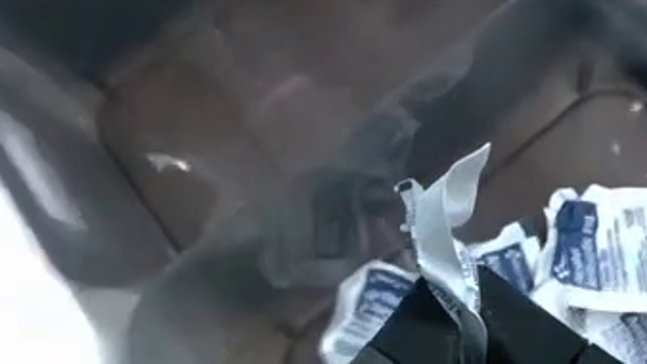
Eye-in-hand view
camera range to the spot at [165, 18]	0.283m.
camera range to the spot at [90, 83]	0.281m.
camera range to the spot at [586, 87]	0.228m.
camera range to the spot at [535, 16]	0.176m.
